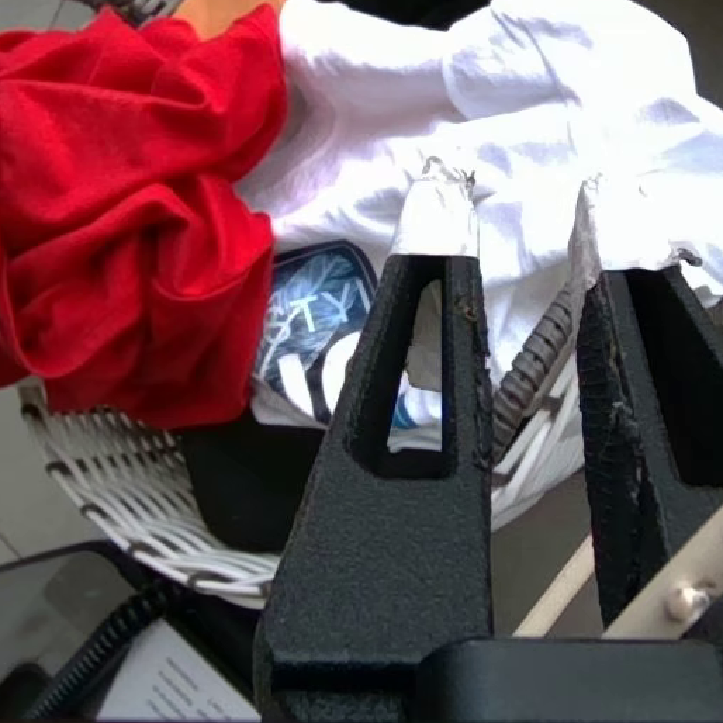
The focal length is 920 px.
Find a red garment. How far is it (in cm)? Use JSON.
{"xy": [45, 194], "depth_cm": 38.8}
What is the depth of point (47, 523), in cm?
93.6
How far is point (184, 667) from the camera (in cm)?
52.4
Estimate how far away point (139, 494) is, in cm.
49.3
